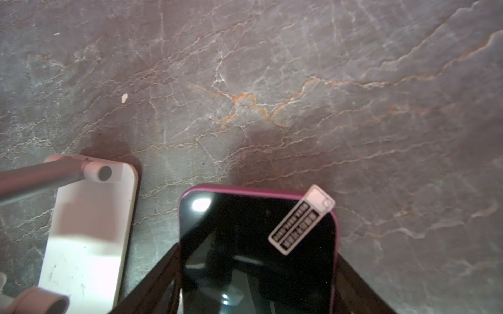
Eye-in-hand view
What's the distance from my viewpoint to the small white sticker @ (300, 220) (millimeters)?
71 millimeters
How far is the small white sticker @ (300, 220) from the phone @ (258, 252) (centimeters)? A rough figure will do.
2 centimeters
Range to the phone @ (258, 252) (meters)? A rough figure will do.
0.08 meters
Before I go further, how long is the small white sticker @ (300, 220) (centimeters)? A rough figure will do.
3 centimeters
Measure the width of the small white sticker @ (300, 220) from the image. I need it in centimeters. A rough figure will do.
1 centimeter
